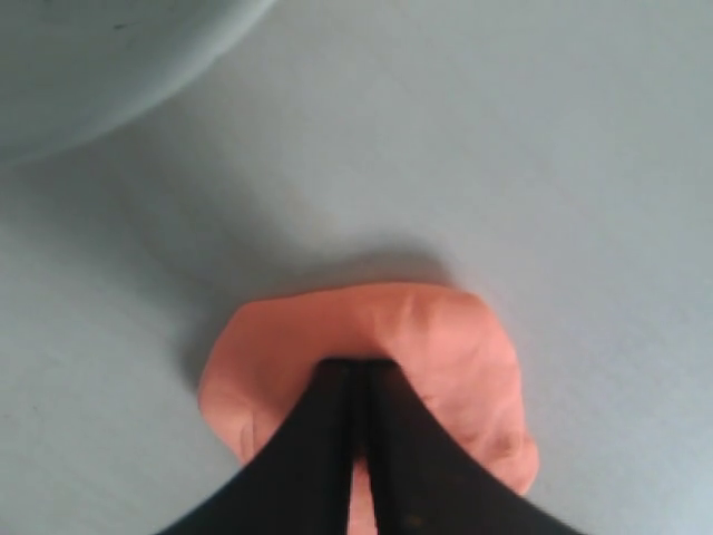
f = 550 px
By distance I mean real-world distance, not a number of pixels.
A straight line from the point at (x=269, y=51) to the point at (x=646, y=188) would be 8 cm long.
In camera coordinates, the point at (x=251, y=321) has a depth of 11 cm.
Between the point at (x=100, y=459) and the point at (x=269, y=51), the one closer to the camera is the point at (x=269, y=51).
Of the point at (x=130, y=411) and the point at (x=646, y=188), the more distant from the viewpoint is the point at (x=130, y=411).
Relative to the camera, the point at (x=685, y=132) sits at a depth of 10 cm.
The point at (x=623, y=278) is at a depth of 11 cm.
